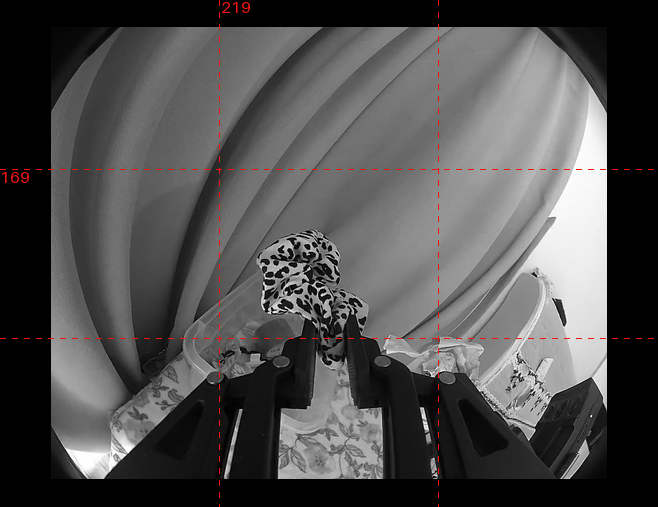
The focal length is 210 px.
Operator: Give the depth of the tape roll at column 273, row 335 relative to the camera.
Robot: Maybe 351 millimeters.
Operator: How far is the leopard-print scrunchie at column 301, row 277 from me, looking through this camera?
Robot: That's 126 millimeters.
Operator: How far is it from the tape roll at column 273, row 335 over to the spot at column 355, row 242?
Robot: I get 236 millimeters.
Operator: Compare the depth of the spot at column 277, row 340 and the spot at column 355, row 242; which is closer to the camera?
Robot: The spot at column 277, row 340 is closer.
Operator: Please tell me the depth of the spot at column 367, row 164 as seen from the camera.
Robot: 369 millimeters, roughly.
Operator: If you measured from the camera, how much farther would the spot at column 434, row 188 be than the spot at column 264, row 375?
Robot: Around 269 millimeters, I think.
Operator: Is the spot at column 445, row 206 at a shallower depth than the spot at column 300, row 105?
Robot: no
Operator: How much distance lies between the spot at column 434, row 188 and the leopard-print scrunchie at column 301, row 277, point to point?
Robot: About 335 millimeters, straight-line.
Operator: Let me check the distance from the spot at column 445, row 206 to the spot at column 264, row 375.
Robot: Somewhere around 406 millimeters.
